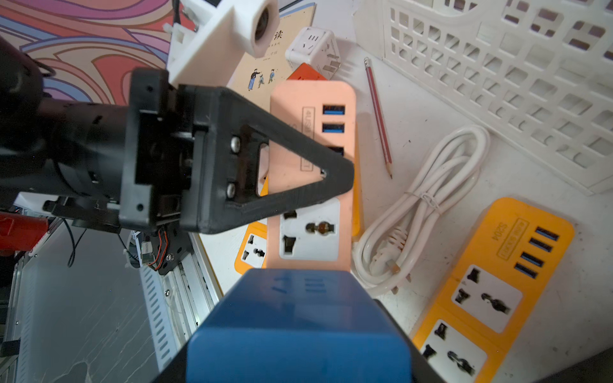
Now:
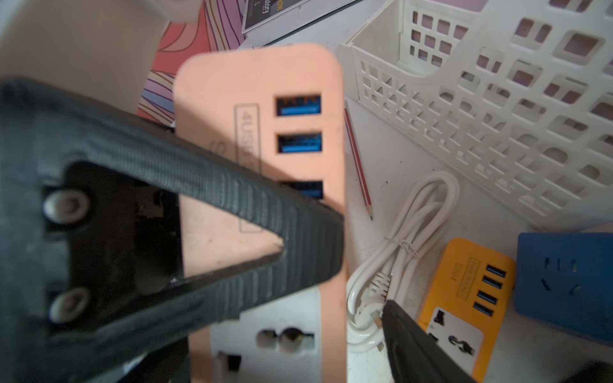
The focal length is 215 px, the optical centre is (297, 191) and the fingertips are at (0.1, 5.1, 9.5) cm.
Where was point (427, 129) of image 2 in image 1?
[459, 82]
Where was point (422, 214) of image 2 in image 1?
[448, 168]
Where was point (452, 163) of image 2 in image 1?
[483, 119]
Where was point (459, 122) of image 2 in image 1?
[497, 66]
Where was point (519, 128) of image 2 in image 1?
[569, 63]
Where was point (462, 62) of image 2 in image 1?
out of view
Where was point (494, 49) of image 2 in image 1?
out of view
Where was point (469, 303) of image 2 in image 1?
[510, 263]
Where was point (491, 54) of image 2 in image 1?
out of view
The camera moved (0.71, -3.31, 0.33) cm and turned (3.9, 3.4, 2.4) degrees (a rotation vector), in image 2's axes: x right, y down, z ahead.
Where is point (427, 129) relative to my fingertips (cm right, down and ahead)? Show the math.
In image 1: (459, 82)
Lens distortion: small
Corrected for the turn = (459, 82) rotated by (-3.9, -3.4, -2.4) degrees = (431, 98)
Parallax in y = 98 − 129 = -31 px
Pixels from centre = 98 − 191 = -93 px
Depth = (focal length × move down − pixels from centre × move ahead) / parallax = (215 × (-3.31) − (-93) × 0.33) / (-31) = (-711.65 − (-30.69)) / (-31) = -680.96 / (-31) = 22.0 cm
Right of the camera ≈ 13.4 cm
Down from the camera ≈ -5.9 cm
Offset = (right, down, depth) − fingertips = (13.4, -5.9, 22.0) − (0.1, 5.1, 9.5) = (13.3, -11.0, 12.5) cm
Would closing now pinch that exact spot? no
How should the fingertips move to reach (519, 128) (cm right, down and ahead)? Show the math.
In image 1: (569, 63)
Lens distortion: small
Corrected for the turn = (569, 63) rotated by (-3.9, -3.4, -2.4) degrees = (525, 80)
Parallax in y = 80 − 128 = -48 px
Pixels from centre = 80 − 191 = -111 px
Depth = (focal length × move down − pixels from centre × move ahead) / parallax = (215 × (-3.31) − (-111) × 0.33) / (-48) = (-711.65 − (-36.63)) / (-48) = -675.02 / (-48) = 14.1 cm
Right of the camera ≈ 14.7 cm
Down from the camera ≈ -3.8 cm
Offset = (right, down, depth) − fingertips = (14.7, -3.8, 14.1) − (0.1, 5.1, 9.5) = (14.6, -8.9, 4.6) cm
Would closing now pinch that exact spot? no
